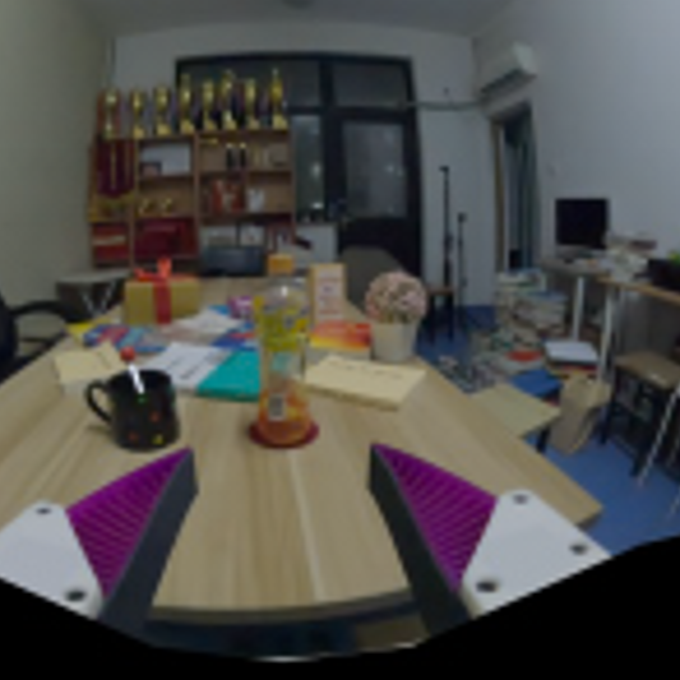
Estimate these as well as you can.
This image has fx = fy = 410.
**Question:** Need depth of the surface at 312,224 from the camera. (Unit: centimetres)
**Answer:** ~341 centimetres

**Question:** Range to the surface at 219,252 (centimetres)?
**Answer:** ~264 centimetres

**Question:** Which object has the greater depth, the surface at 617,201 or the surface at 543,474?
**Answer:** The surface at 617,201

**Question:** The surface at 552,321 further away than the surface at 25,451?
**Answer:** Yes

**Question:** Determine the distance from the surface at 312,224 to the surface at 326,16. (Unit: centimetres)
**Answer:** ~200 centimetres

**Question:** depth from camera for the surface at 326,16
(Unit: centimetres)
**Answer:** ~279 centimetres

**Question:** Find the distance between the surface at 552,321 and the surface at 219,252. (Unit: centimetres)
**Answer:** ~221 centimetres

